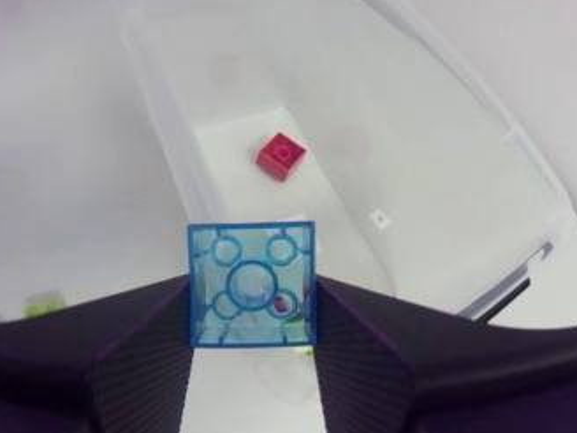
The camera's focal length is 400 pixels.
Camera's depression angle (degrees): 60
